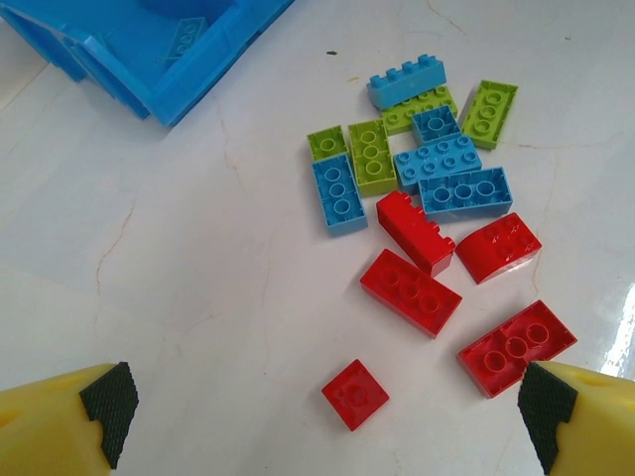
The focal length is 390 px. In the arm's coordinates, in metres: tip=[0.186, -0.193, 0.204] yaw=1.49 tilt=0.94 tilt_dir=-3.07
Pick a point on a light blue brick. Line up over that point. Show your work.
Light blue brick: at (463, 195)
Where the gripper would land: (382, 416)
Gap right in the image ~ 0.076 m
Gap up in the image ~ 0.154 m
Image right, in the arm's axes = (cos(yaw), sin(yaw)) = (cos(1.49), sin(1.49)) = (0.081, 0.997)
Image up, in the arm's axes = (-sin(yaw), cos(yaw)) = (-0.997, 0.081)
Move = gap right * image right + gap up * image up = 0.076 * (0.081, 0.997) + 0.154 * (-0.997, 0.081) = (-0.147, 0.088) m
New position = tip + move = (0.186, -0.193) + (-0.147, 0.088) = (0.039, -0.105) m
Distance to move = sqrt((-0.147)**2 + 0.088**2) = 0.171 m
Lined up before the move (within 0.02 m)? 0.171 >= 0.02, so no
